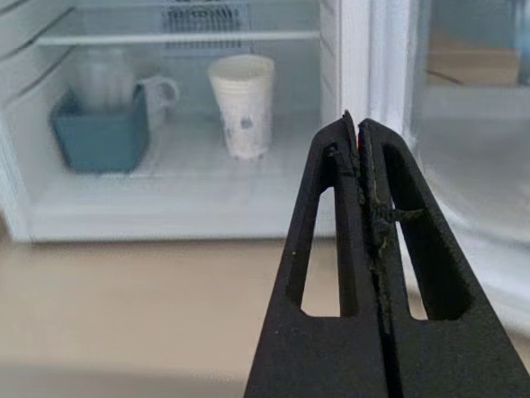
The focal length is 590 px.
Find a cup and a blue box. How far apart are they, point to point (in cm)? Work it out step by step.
Cup: pixel (239, 72), depth ≈ 67.0 cm
Blue box: pixel (103, 140), depth ≈ 63.3 cm
Gap across the image ≈ 16.2 cm
Depth gap = 67.0 - 63.3 = 3.7 cm
Straight-line distance = sqrt(gap across the image^2 + depth gap^2) = sqrt(16.2^2 + 3.7^2) = 16.6 cm
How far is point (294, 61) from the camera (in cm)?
74.9
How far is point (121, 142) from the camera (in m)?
0.635
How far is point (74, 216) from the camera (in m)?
0.614
